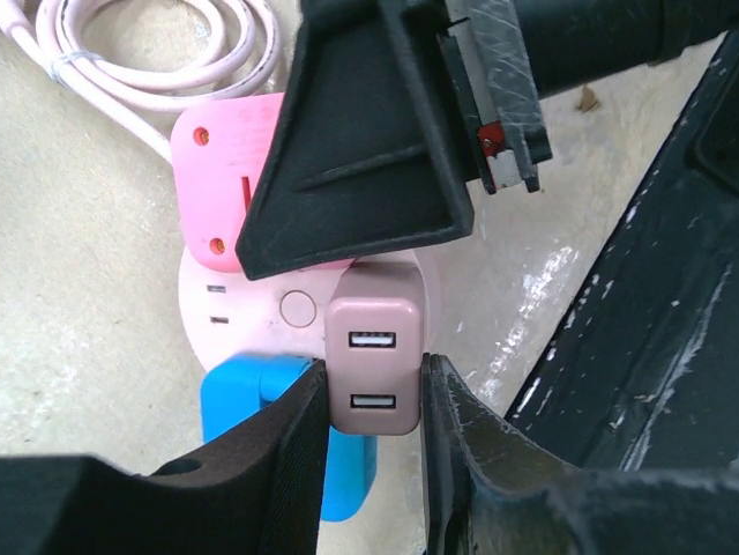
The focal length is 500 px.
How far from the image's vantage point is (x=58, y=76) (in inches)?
8.75

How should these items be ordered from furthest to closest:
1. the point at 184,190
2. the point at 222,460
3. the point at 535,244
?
the point at 535,244 > the point at 184,190 > the point at 222,460

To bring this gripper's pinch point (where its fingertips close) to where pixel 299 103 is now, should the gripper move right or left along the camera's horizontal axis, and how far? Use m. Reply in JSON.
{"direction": "left", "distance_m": 0.023}

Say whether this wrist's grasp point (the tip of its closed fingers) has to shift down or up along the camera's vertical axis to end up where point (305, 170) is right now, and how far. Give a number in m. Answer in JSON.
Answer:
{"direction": "up", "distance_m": 0.056}

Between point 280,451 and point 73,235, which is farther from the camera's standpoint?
point 73,235

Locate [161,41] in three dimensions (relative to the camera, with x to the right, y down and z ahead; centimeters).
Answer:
(-10.3, -11.8, 25.6)

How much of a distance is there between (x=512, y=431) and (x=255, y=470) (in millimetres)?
51

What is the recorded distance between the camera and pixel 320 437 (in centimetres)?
11.9

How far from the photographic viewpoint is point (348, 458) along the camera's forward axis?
166 millimetres

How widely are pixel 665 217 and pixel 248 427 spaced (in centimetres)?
25.4

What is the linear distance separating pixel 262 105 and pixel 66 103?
14.6cm

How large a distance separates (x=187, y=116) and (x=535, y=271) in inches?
6.92

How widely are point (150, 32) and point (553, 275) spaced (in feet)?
0.781

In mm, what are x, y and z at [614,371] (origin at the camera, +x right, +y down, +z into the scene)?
(126, 48, 243)

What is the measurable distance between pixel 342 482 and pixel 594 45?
5.92 inches

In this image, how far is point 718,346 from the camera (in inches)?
9.68

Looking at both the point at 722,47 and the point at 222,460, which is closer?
the point at 222,460

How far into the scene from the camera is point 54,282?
0.235 meters

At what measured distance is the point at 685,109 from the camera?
0.893ft

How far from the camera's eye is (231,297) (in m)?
0.184

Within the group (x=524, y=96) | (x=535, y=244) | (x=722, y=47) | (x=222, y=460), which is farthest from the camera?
(x=722, y=47)

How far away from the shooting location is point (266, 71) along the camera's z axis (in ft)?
0.836

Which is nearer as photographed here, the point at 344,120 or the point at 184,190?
the point at 344,120

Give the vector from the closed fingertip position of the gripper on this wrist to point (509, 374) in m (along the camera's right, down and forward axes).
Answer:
(0.066, 0.023, 0.095)

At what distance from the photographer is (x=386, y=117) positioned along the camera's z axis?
127 millimetres

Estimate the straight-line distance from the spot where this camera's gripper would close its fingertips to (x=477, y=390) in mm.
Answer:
109

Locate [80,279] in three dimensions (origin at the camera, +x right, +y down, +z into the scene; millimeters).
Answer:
(-131, 1, 236)
